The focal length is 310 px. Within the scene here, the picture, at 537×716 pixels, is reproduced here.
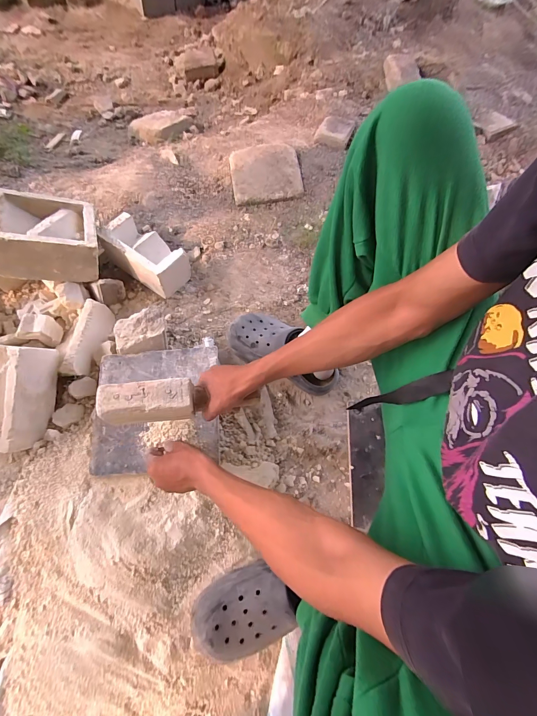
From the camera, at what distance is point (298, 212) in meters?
0.888

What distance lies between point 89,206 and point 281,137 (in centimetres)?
68.5

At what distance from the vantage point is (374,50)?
123.9 cm

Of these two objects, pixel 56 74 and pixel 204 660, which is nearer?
pixel 204 660

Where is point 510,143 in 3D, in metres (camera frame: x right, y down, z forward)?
(0.787, -0.697, 1.017)

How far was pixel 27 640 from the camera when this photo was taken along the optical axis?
494mm

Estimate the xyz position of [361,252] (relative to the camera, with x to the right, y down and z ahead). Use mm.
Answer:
(125, -141, 417)

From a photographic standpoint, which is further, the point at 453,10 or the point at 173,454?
the point at 453,10

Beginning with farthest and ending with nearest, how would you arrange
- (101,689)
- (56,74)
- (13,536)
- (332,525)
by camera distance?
(56,74), (13,536), (101,689), (332,525)

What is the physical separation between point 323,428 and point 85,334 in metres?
0.555

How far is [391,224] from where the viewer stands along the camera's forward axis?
0.379m

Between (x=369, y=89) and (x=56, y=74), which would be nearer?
(x=369, y=89)

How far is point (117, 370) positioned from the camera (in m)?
0.634

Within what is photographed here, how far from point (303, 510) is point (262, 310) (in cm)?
53.0

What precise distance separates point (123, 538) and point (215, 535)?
15.6 cm

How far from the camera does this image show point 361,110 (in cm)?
106.8

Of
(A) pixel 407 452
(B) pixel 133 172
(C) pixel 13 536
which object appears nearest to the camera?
(A) pixel 407 452

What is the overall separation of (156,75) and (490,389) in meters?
1.994

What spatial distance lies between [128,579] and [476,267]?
25.50 inches

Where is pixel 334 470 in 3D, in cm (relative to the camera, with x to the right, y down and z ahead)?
(14.0, 24.1, 65.6)

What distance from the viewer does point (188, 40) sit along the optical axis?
1.637 meters

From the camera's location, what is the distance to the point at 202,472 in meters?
0.442

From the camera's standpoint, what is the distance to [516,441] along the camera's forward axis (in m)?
0.204
